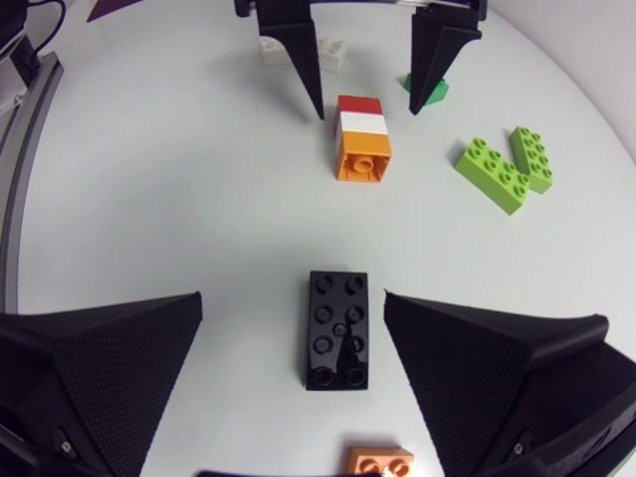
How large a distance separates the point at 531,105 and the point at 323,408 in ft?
1.352

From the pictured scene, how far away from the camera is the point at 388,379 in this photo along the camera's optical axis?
0.156 m

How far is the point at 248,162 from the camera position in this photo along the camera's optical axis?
0.208 metres

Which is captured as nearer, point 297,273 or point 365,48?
point 297,273

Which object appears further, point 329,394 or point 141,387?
point 329,394

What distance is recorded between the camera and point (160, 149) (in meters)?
0.207

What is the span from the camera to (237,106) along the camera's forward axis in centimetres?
23.2

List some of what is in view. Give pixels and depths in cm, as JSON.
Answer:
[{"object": "black brick", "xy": [337, 330], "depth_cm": 14.7}]

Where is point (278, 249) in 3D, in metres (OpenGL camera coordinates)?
(-0.024, -0.007, -0.183)

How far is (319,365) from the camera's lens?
139 mm

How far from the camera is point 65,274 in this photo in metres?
0.157

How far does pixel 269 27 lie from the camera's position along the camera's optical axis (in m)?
0.133

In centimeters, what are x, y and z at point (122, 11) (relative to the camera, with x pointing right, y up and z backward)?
(-34.4, 40.6, -33.7)

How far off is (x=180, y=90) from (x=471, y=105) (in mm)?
294

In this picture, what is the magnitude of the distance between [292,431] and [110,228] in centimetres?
17.6

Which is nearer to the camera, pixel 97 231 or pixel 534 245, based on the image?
pixel 97 231

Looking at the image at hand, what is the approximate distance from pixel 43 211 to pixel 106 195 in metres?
0.072

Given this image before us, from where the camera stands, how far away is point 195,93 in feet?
0.776
